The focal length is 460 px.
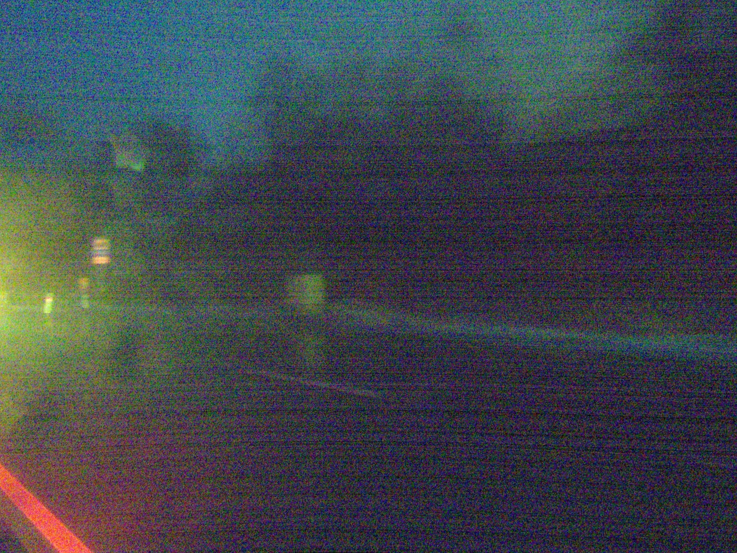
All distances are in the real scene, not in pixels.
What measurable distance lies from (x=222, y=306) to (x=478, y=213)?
12.4 meters

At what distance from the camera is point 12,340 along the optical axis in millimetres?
11802

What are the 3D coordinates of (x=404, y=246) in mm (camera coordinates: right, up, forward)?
(1293, 1088, 17054)

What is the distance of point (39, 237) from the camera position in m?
29.4

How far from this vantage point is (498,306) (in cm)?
1344

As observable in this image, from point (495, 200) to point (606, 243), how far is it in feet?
11.0

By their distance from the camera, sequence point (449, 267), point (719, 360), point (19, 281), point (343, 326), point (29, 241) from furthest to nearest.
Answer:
point (29, 241), point (19, 281), point (449, 267), point (343, 326), point (719, 360)

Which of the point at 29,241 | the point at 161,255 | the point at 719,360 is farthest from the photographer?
the point at 29,241

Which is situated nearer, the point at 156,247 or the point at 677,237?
the point at 677,237

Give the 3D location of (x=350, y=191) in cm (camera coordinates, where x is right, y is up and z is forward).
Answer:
(-82, 369, 2039)

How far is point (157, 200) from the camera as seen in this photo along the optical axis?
2333 inches

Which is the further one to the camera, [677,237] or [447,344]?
[677,237]

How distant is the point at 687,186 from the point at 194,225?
2759cm

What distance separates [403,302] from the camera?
15531mm

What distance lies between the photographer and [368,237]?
21092 millimetres

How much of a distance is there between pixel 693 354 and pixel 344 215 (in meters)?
12.6

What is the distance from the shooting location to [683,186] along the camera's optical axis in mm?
11808

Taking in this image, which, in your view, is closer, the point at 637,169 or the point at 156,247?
the point at 637,169

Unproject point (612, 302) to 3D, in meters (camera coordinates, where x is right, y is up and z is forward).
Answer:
(5.98, -0.62, 11.74)

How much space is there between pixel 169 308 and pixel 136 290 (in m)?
3.87

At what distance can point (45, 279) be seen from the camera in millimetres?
27568

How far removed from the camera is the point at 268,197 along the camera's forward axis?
20.7 m

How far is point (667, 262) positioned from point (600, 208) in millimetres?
2094
